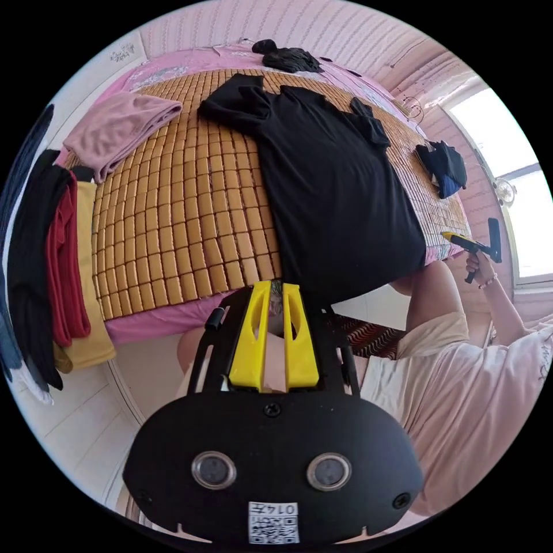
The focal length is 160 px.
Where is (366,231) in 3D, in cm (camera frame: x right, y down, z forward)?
(19.8, -11.4, 32.8)

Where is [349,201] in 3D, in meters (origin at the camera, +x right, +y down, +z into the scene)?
(0.159, -0.183, 0.321)

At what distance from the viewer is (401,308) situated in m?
1.164

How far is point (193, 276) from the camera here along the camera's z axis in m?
0.246

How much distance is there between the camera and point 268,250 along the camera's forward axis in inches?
10.90

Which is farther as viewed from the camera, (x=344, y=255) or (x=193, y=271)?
(x=344, y=255)

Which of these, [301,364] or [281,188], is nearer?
[301,364]

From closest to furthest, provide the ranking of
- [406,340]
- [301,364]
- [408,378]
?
[301,364], [408,378], [406,340]

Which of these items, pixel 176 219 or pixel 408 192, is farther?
pixel 408 192

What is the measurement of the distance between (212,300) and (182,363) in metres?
0.117

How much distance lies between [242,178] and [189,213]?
0.390ft

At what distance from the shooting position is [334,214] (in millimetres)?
306

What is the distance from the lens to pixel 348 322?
635mm

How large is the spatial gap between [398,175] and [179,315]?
77.2 centimetres

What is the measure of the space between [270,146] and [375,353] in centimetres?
58.6

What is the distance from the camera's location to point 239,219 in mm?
263

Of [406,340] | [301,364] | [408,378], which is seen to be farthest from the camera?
[406,340]

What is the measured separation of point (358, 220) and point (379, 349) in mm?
363

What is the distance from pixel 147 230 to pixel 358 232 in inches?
16.61

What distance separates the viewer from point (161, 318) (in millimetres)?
236

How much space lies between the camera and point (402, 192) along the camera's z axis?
0.389 meters

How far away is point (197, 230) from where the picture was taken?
247 mm

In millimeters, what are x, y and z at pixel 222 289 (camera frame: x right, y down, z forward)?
(-90, 11, 251)
